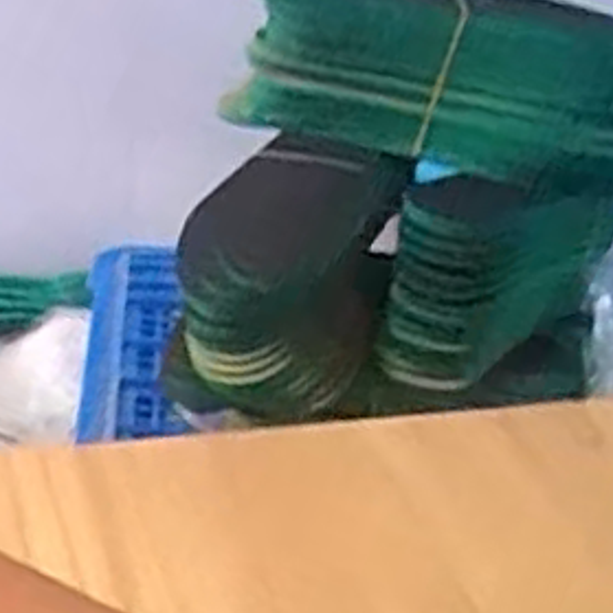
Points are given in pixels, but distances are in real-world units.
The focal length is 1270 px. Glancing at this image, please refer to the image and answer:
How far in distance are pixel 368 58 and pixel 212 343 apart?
0.213 metres

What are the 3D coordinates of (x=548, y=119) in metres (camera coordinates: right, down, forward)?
(0.141, -0.109, 0.762)

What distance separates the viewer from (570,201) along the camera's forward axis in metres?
0.775

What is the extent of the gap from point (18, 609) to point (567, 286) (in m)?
0.622

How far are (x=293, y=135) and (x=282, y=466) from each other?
0.390 metres

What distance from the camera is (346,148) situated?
805 millimetres

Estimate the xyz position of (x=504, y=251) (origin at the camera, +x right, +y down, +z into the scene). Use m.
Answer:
(0.124, -0.034, 0.815)

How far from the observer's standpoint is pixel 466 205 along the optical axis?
2.623 feet

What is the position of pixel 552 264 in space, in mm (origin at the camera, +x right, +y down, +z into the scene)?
(153, -25, 808)

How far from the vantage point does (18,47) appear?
1618mm

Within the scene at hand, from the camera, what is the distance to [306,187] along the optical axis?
0.829 metres

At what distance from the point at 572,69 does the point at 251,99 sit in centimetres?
19.5

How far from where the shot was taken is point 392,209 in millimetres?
820

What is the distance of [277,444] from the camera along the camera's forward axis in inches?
17.83

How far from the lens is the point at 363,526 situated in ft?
1.425

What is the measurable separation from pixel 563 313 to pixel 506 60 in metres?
0.176

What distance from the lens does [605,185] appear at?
2.533 feet
